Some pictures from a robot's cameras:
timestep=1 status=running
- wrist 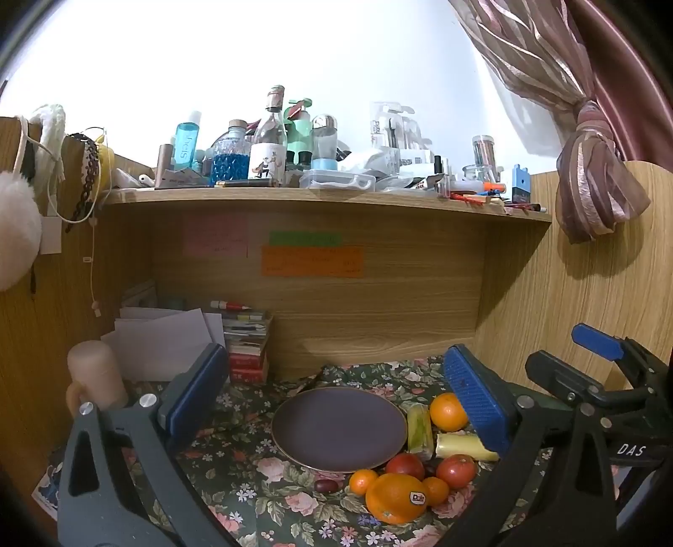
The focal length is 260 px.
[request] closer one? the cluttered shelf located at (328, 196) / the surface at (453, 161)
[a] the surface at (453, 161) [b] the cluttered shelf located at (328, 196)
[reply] b
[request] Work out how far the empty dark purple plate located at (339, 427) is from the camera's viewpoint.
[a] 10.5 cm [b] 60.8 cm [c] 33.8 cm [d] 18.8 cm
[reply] c
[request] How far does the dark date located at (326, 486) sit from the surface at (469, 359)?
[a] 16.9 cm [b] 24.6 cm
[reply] b
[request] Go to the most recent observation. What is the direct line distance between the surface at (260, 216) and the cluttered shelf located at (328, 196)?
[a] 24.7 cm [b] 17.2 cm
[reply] a
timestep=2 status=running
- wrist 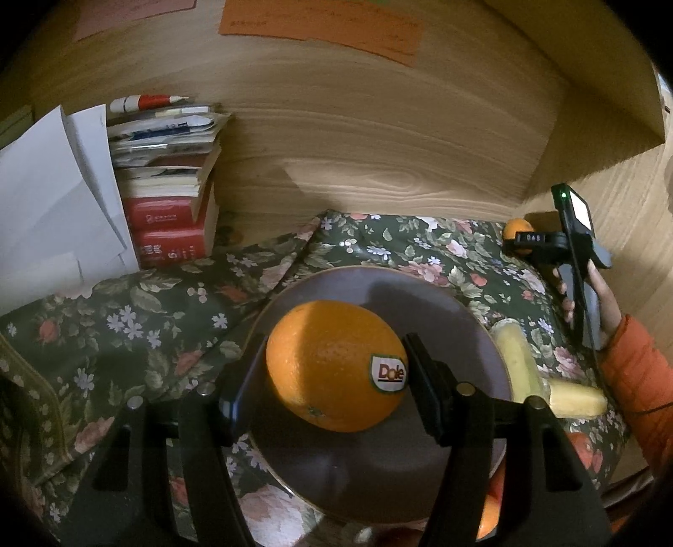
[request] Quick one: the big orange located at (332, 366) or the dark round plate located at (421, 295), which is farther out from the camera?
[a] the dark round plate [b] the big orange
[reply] a
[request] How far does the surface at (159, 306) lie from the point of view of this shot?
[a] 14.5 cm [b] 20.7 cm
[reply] a
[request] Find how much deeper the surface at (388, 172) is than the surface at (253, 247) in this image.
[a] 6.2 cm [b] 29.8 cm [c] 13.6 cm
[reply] a
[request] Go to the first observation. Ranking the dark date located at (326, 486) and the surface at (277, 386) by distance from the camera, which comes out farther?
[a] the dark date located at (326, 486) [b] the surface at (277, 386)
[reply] b
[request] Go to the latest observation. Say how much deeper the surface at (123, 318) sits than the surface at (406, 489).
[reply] 2.4 cm
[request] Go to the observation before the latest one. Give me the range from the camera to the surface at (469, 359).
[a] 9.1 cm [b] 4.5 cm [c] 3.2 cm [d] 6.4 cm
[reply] a
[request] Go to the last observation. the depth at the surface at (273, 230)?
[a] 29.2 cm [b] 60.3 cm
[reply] a
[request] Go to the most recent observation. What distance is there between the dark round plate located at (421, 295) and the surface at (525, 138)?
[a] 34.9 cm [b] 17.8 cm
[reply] a
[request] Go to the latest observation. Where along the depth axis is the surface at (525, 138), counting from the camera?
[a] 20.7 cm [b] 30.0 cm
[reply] b
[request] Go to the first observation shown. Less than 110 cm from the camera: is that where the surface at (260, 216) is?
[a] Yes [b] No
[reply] a
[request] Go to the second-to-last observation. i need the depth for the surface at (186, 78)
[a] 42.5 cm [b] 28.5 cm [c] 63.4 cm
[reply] a
